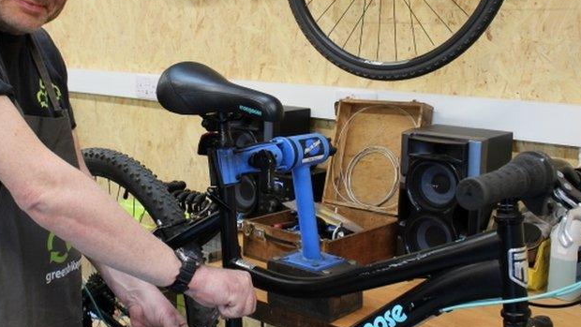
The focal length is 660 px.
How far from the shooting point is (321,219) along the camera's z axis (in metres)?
1.81

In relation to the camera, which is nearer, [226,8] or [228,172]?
[228,172]

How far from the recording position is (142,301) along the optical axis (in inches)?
56.7

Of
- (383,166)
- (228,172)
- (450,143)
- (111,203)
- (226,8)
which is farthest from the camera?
(226,8)

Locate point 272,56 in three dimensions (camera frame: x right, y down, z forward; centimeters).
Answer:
(-7, -39, 237)

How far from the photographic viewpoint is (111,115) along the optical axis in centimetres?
304

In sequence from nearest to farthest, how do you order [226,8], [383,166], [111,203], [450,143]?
[111,203]
[450,143]
[383,166]
[226,8]

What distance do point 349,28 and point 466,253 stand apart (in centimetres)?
123

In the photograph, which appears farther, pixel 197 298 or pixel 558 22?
pixel 558 22

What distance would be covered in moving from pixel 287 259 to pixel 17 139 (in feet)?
2.32

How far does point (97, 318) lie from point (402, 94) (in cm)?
110

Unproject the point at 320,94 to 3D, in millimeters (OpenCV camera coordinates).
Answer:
(97, -232, 2209)

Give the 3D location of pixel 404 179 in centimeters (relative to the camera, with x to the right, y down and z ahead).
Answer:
(29, 4, 173)

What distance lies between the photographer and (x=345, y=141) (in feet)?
6.67

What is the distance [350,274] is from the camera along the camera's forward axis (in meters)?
1.26

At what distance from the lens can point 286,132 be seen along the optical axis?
210cm

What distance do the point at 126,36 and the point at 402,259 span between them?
6.84 feet

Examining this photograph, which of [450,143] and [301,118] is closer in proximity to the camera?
[450,143]

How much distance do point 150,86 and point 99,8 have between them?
1.73 ft

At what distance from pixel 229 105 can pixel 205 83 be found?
8cm

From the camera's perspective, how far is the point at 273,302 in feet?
4.88

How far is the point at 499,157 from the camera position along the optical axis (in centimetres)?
171

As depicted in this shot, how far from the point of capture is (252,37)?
241 cm
